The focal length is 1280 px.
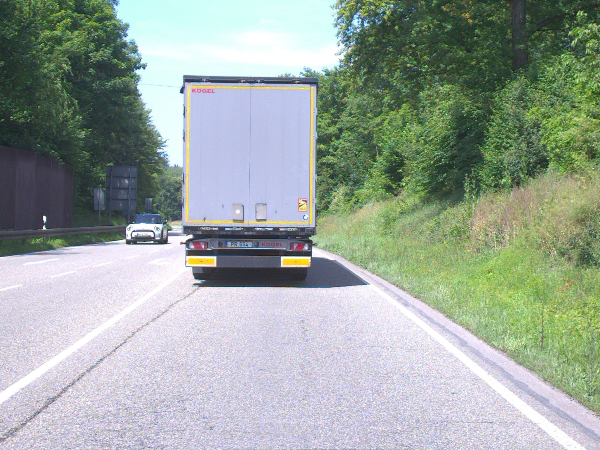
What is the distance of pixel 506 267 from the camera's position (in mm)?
24911

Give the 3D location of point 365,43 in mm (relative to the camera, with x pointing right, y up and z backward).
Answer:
(2608, 7147, -50923)

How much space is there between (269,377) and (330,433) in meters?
2.86

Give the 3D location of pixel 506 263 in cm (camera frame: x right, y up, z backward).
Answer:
(407, -75, -2525)

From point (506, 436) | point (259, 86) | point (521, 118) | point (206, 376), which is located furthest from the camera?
point (521, 118)

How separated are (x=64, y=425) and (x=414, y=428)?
2.45m

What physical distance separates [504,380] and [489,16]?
32389 mm

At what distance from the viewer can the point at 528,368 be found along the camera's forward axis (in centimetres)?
1253

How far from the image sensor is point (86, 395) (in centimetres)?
1031

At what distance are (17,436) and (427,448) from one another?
8.86ft

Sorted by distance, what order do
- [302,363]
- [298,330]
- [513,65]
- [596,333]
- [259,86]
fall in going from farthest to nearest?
1. [513,65]
2. [259,86]
3. [298,330]
4. [596,333]
5. [302,363]

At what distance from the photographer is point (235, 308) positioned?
751 inches

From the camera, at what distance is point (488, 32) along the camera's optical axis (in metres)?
40.9

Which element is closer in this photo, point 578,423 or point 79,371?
point 578,423

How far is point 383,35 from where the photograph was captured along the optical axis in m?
51.2

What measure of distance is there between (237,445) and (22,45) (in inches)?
1953

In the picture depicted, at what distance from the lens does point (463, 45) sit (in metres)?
42.4

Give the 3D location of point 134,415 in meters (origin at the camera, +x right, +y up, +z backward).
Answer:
(-1.22, -1.39, -9.48)

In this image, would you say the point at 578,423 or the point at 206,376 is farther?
the point at 206,376

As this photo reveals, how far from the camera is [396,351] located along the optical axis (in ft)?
45.4

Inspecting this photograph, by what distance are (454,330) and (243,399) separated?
6773mm

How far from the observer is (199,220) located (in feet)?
77.6

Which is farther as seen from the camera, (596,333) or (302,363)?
(596,333)
